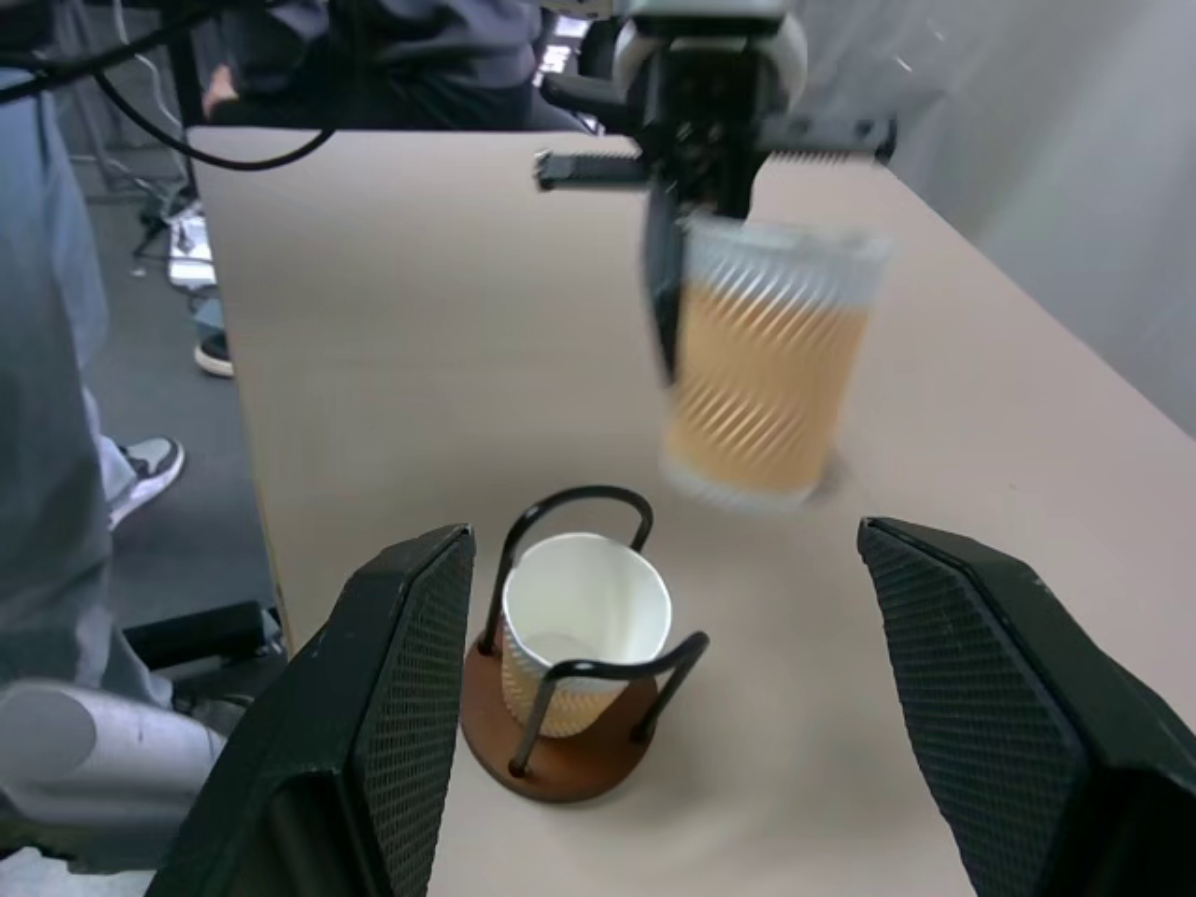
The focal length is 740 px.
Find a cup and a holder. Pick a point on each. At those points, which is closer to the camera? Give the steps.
Cup: at (765, 365), depth ≈ 23.9 cm
Holder: at (563, 739), depth ≈ 34.4 cm
Depths: 23.9 < 34.4
Closer: cup
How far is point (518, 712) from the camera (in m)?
0.335
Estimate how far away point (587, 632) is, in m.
0.347
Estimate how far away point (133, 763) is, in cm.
46.9
